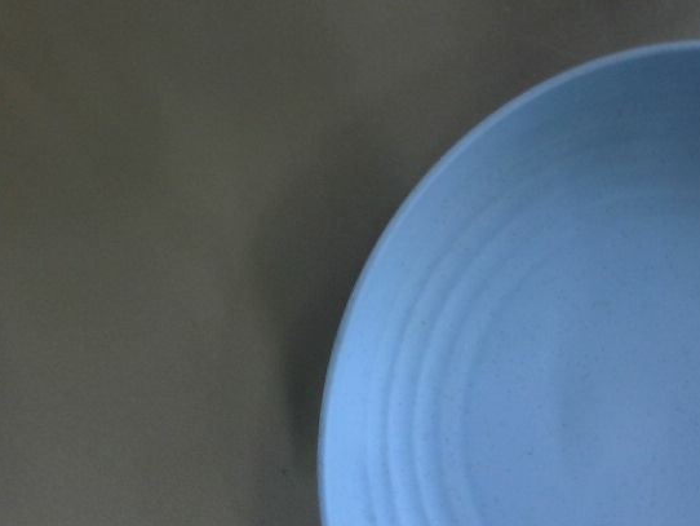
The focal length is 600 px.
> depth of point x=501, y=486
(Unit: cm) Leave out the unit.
18
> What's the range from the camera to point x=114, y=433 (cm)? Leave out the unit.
18
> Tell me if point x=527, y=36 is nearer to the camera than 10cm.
no
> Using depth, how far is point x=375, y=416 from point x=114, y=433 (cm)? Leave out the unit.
8
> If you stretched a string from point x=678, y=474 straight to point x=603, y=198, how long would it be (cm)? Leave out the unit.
9
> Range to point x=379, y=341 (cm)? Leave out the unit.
17
